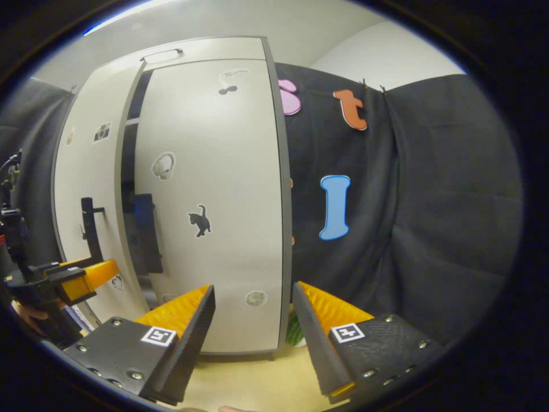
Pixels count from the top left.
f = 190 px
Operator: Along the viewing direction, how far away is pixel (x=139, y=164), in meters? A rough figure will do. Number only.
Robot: 0.24
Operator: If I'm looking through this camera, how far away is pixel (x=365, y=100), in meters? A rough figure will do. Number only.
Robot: 0.73
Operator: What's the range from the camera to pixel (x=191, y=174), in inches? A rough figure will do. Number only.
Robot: 10
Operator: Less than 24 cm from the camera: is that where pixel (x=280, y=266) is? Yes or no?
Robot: no
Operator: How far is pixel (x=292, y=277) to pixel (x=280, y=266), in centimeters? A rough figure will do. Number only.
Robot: 47
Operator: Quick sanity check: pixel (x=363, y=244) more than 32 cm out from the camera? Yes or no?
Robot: yes
